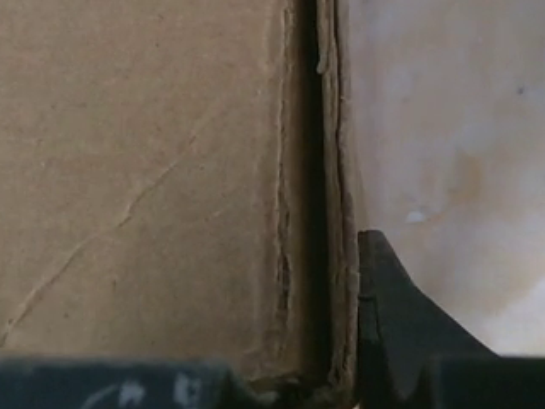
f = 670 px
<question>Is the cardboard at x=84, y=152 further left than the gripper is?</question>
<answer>yes</answer>
